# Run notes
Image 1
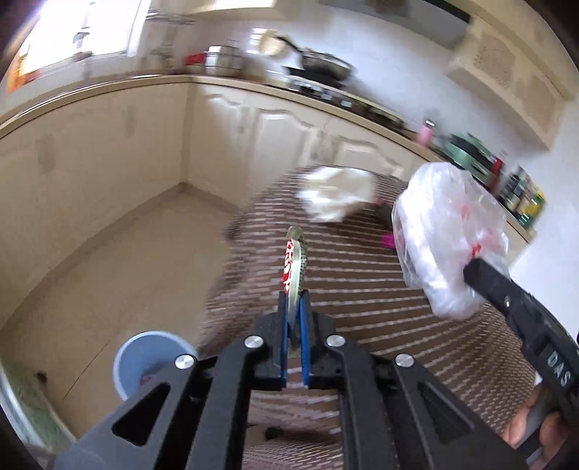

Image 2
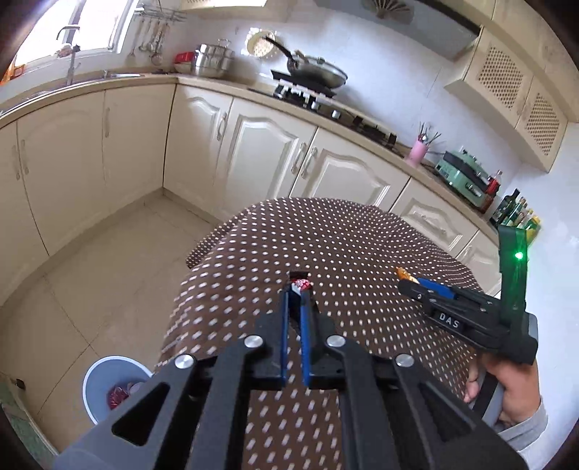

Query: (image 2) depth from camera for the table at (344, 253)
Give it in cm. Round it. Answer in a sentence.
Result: That's 28 centimetres.
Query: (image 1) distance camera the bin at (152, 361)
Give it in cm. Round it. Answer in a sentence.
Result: That's 52 centimetres.
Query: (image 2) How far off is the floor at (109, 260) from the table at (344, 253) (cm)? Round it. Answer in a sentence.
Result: I'd say 109 centimetres.
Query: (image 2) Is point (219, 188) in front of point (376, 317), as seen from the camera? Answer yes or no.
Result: no
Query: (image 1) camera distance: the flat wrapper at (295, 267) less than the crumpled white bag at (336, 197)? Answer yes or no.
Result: yes
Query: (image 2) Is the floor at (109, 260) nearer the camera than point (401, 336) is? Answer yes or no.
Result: no
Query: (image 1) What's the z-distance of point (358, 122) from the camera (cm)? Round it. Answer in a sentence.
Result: It's about 79 centimetres away.
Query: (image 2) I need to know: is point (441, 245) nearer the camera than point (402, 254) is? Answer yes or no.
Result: no
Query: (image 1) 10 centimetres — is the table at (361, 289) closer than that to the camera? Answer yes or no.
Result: no
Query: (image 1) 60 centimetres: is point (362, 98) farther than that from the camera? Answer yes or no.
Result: yes
